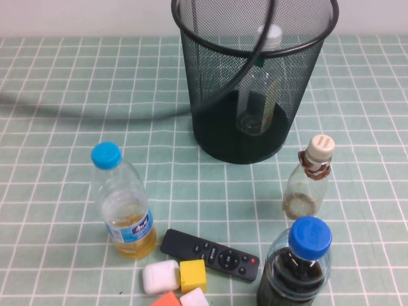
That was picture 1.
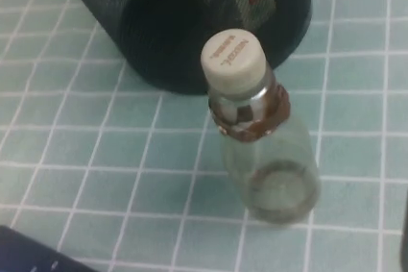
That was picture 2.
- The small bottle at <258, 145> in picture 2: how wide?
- roughly 4.5 centimeters
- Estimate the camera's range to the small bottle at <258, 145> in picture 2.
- roughly 33.5 centimeters
